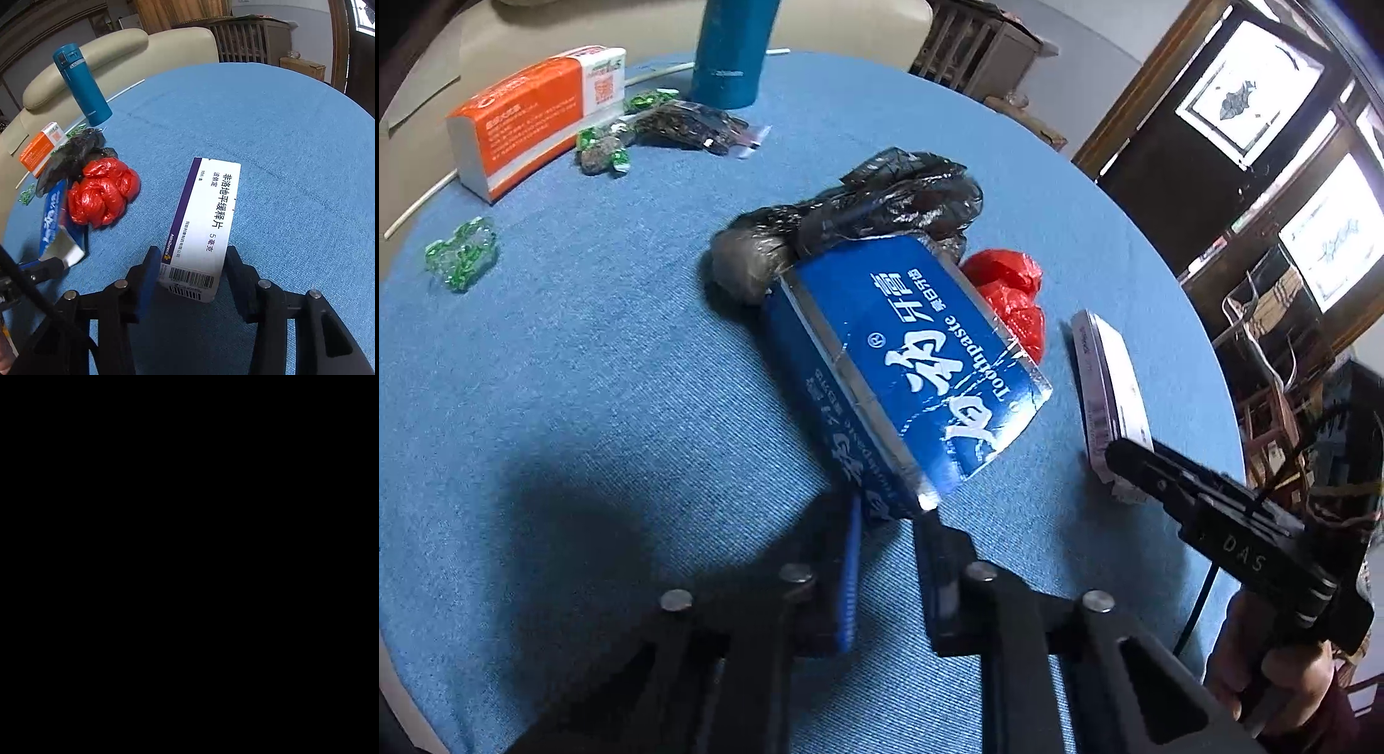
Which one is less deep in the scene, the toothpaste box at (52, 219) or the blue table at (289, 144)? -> toothpaste box
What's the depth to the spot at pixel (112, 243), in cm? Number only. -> 15.5
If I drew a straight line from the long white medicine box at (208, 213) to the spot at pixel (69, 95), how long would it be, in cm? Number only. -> 65.5
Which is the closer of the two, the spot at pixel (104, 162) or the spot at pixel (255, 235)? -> spot at pixel (255, 235)
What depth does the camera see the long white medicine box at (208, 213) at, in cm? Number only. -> 13.1
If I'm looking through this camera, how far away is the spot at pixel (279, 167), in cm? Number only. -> 16.4
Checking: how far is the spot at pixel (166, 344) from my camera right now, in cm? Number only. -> 8.9
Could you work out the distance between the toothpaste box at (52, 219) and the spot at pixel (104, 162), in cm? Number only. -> 7.9
